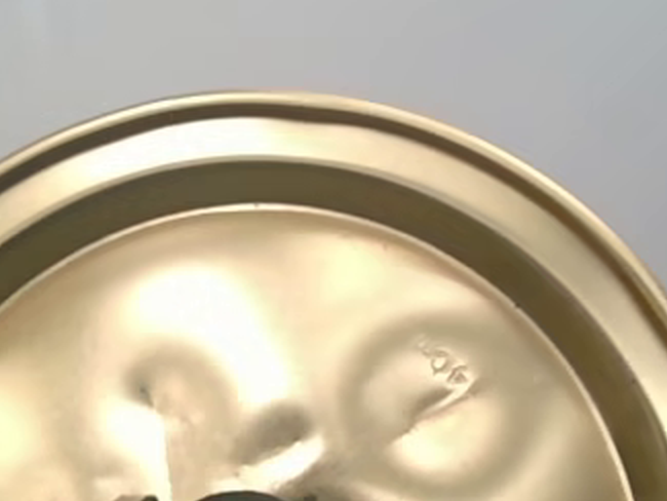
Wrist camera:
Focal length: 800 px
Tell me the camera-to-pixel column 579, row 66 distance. 27.2 cm.
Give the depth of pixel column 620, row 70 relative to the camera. 27.0 cm.
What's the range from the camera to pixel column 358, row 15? 28.4 cm.
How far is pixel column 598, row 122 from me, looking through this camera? 26.6 cm.
